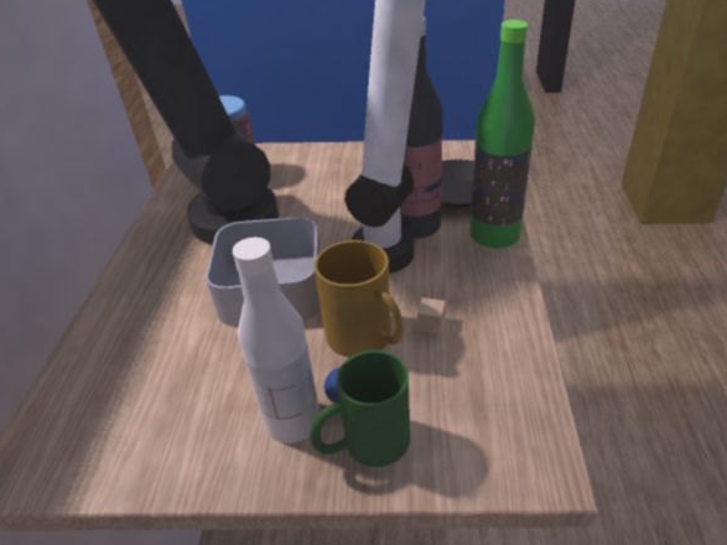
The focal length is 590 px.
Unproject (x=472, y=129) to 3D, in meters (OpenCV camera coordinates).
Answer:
(0.246, -0.323, 1.317)

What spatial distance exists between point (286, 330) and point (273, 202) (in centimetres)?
42.1

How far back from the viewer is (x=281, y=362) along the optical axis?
539mm

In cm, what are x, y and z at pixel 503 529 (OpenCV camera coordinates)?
(34.1, 62.7, 140.1)

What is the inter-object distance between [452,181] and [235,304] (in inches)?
17.38

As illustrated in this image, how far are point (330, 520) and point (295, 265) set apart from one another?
1.241ft

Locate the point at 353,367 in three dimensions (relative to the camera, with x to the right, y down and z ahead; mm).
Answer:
(-9, 93, 575)

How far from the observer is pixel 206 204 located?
0.892 metres

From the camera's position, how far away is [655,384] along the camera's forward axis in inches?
66.76

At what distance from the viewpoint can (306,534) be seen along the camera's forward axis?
1439 mm

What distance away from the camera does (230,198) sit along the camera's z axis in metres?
0.850

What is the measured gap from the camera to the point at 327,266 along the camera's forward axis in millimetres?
694

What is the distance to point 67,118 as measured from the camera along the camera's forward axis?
3.122 ft

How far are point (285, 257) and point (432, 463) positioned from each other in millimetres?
392

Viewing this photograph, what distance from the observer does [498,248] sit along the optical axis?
84.4cm

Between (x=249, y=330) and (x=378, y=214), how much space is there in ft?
0.942

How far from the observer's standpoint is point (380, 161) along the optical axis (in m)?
0.717

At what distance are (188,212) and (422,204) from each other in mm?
351
